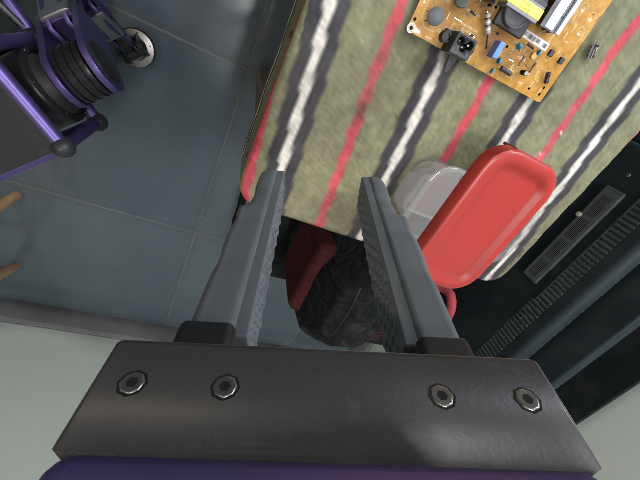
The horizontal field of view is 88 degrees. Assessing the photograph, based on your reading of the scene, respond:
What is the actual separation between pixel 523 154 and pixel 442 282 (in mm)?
163

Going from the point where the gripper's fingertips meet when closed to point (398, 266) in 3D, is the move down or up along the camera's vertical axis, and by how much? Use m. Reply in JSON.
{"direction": "down", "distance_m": 0.034}

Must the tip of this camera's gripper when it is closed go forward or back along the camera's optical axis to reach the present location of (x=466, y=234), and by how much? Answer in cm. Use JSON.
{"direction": "forward", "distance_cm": 20.2}

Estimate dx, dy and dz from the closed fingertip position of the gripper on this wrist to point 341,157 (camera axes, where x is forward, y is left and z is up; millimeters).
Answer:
(207, -23, 67)

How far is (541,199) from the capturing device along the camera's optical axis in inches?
13.82

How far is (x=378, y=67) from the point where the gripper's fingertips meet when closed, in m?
0.222

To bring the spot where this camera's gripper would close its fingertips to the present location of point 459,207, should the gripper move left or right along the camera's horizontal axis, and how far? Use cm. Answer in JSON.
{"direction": "right", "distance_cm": 14.2}

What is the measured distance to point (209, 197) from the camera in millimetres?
1181

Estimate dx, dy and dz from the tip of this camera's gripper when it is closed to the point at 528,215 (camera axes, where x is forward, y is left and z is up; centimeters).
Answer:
(19.5, -22.5, 0.1)

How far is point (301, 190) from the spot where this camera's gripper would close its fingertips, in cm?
22.6

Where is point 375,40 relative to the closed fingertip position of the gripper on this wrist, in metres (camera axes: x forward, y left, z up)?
(0.146, -0.051, 0.161)

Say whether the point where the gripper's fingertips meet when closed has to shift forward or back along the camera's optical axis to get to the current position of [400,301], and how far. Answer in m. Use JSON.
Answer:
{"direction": "back", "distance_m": 0.075}

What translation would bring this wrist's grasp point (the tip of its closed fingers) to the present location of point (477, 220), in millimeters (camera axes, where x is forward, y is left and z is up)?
(193, -169, -4)

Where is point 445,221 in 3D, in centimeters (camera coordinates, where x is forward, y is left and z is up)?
(34.8, -13.1, 1.9)

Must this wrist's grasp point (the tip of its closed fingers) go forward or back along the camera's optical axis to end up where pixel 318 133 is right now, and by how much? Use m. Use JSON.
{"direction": "forward", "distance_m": 0.188}

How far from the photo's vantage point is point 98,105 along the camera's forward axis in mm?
967

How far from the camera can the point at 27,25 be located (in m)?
0.540

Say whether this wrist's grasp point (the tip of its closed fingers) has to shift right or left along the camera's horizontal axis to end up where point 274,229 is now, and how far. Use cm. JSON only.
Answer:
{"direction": "left", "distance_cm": 1.8}

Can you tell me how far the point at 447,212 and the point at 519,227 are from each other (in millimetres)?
93

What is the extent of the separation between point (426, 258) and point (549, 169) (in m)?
0.148
